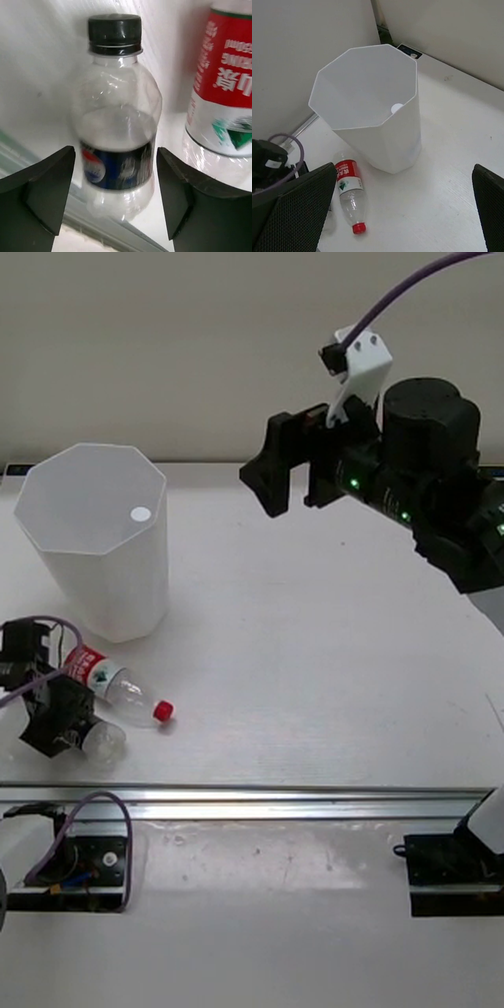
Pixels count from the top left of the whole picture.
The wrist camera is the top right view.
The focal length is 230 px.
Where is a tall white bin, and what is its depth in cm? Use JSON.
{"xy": [386, 144], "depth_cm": 46.1}
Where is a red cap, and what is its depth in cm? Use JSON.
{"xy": [359, 229], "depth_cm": 55.5}
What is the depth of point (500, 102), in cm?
71.4
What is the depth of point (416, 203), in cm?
60.1
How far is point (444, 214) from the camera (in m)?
0.578
